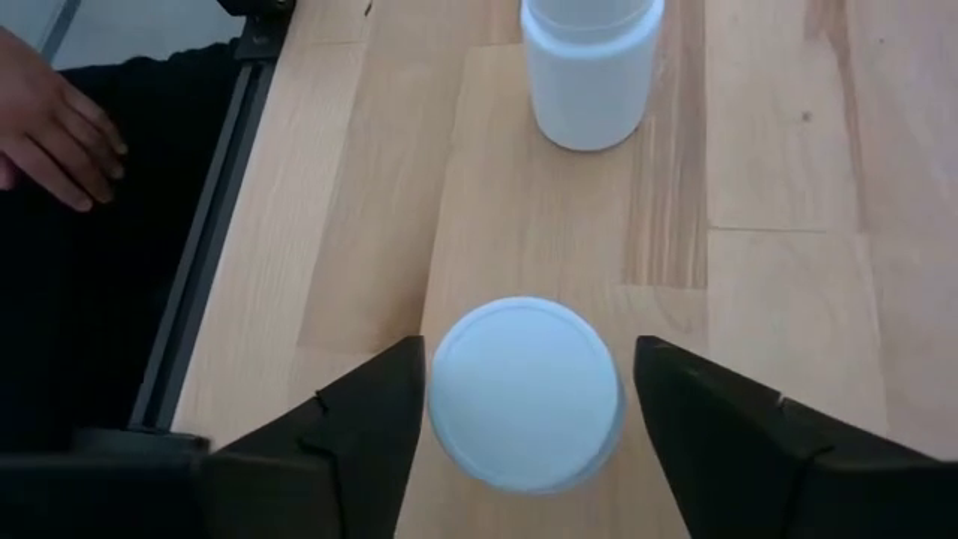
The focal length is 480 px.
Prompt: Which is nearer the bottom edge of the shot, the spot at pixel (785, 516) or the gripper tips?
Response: the spot at pixel (785, 516)

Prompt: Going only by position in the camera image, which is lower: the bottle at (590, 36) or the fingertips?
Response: the fingertips

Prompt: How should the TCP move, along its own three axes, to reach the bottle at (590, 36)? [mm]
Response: right by 18 millimetres; up by 69 millimetres; forward by 43 millimetres

